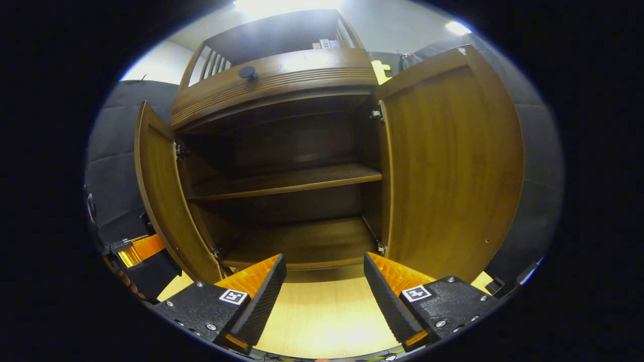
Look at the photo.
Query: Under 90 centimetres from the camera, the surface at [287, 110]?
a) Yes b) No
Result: a
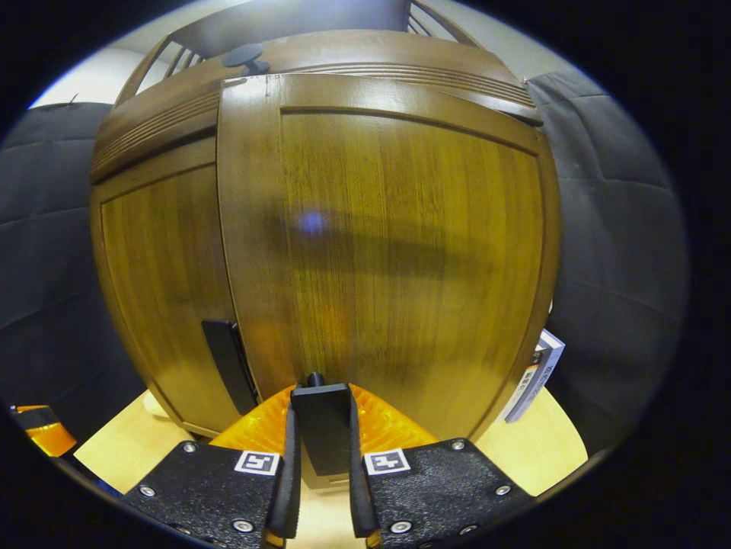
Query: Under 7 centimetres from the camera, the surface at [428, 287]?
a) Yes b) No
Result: b
